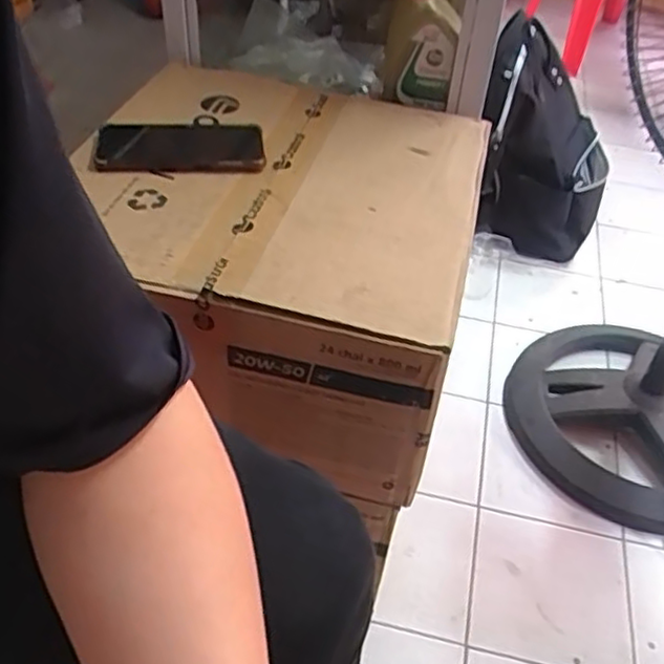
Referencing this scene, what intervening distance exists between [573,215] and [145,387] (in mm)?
1251

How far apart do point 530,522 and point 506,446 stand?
0.14 meters

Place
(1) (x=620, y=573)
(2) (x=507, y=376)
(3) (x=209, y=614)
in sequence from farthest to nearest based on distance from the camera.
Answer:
(2) (x=507, y=376), (1) (x=620, y=573), (3) (x=209, y=614)

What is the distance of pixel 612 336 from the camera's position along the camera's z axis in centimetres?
125.1

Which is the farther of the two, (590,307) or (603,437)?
(590,307)

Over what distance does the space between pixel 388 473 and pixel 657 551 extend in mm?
533

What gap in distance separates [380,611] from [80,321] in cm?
71.5

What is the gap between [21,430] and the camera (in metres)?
0.27

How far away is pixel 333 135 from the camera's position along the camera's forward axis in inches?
30.49

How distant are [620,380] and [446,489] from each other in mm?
337

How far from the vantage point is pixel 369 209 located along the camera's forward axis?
665mm

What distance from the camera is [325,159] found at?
72.4cm

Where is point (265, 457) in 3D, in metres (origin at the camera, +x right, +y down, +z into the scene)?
(-0.036, 0.070, 0.387)

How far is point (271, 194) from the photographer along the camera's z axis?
0.67 m

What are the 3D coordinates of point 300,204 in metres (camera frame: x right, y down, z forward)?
(-0.030, -0.120, 0.659)

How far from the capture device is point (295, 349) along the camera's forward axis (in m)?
0.57

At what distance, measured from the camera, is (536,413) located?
108.9cm

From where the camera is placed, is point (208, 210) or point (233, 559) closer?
point (233, 559)

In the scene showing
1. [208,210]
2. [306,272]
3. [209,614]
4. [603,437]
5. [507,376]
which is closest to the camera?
[209,614]

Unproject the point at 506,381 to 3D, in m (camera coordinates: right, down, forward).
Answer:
(0.288, 0.081, 1.154)

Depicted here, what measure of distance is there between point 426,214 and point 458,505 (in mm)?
485

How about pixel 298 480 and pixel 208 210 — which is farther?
pixel 208 210

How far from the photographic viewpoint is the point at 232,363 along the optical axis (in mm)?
597
